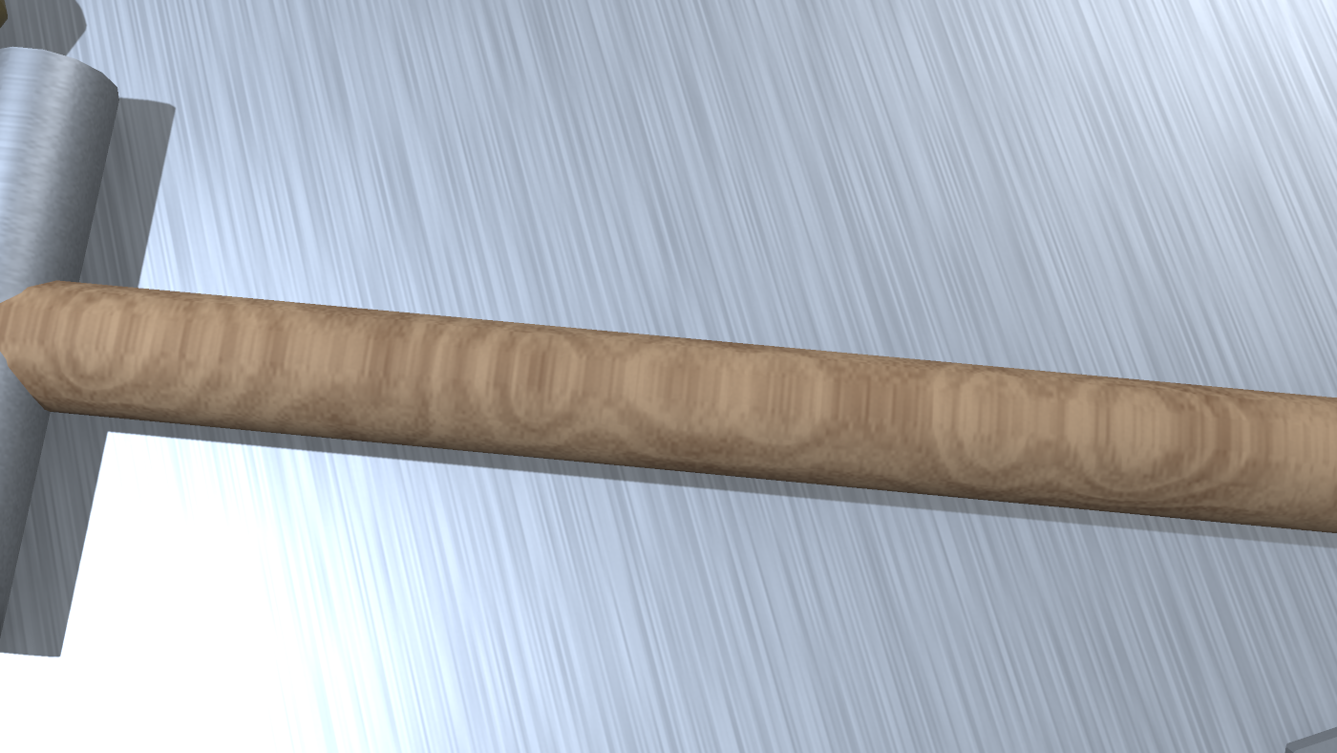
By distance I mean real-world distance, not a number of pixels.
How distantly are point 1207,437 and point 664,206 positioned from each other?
0.115 m

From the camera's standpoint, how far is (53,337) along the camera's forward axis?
316 mm

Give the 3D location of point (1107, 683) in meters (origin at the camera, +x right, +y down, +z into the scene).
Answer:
(0.081, 0.056, 0.320)

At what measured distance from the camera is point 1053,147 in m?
0.354

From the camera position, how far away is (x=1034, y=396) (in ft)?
1.023

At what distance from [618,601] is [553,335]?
0.169 ft

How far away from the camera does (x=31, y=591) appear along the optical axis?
0.327 meters

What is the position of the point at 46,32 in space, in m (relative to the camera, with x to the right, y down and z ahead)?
(-0.130, -0.072, 0.364)

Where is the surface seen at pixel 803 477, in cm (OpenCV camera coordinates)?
(2.5, 1.8, 31.7)

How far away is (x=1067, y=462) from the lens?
12.18 inches

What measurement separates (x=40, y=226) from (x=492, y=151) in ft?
0.290

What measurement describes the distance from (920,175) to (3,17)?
0.188 metres

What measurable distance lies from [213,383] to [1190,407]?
17.6cm

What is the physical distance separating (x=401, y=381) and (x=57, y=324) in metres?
0.064

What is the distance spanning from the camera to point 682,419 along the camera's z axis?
312mm

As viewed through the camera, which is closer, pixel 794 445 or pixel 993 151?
pixel 794 445

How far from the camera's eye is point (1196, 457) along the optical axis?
30.8 cm

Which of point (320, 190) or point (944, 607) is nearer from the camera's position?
point (944, 607)

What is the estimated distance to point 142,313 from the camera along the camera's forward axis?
0.318 m

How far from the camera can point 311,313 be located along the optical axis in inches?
12.58

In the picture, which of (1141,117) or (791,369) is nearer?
(791,369)
